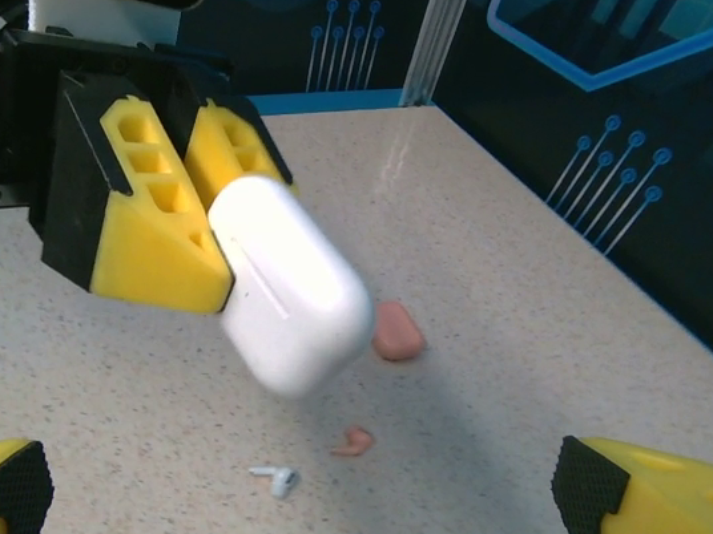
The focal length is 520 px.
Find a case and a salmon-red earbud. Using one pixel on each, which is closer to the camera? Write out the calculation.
Case: at (289, 287), depth ≈ 12.9 cm
Salmon-red earbud: at (354, 443), depth ≈ 39.9 cm
Comparison: 12.9 < 39.9
Closer to the camera: case
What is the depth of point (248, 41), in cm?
75.8
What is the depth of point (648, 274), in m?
0.619
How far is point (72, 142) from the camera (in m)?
0.141
